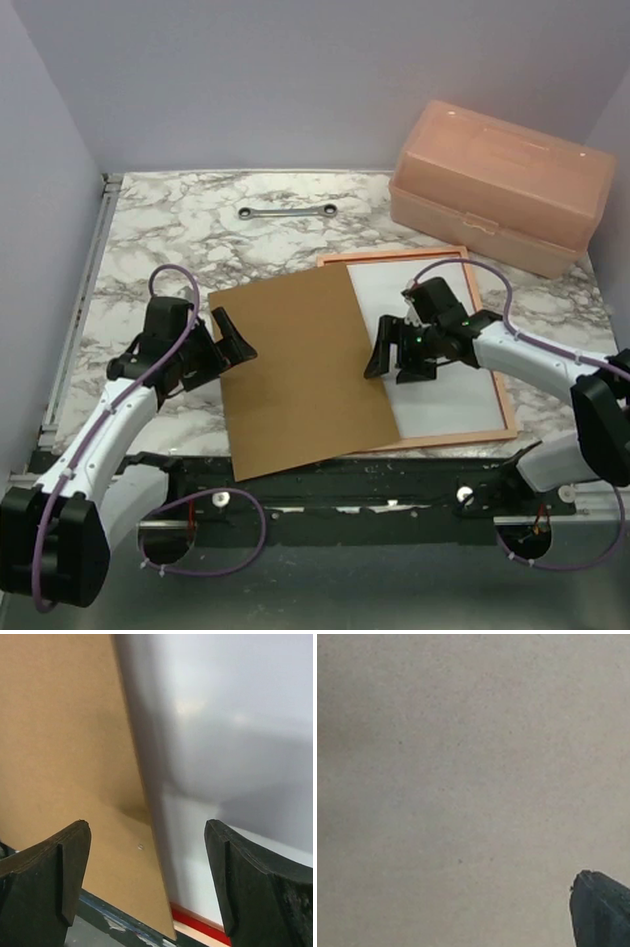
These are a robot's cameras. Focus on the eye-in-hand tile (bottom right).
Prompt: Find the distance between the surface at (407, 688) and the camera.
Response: It's 198 mm away.

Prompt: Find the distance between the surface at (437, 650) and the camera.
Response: It's 199 mm away.

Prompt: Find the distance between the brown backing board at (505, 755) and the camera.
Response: It's 223 mm away.

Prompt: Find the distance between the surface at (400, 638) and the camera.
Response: It's 192 mm away.

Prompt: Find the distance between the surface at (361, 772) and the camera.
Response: It's 198 mm away.

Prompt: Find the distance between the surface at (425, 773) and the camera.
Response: It's 209 mm away.

